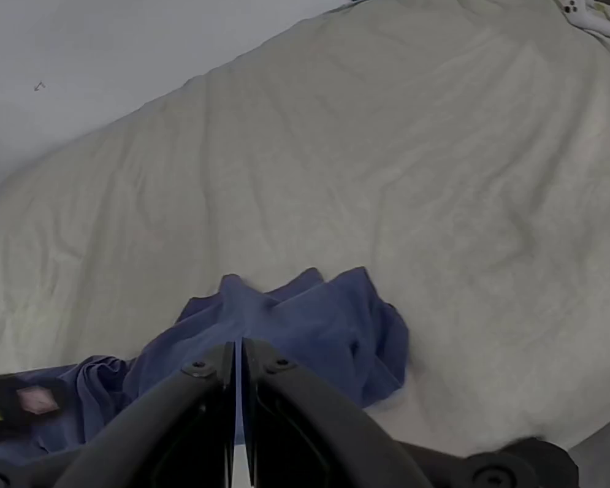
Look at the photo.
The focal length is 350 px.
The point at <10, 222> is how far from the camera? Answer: about 27.5 in
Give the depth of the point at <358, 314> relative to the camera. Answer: about 9.9 in
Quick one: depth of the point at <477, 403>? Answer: about 8.5 in
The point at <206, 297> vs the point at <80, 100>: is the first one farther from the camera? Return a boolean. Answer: false
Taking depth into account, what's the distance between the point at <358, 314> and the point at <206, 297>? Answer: about 6.8 in
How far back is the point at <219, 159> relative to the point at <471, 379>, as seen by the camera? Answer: about 12.2 in
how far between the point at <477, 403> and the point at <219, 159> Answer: about 19.0 in
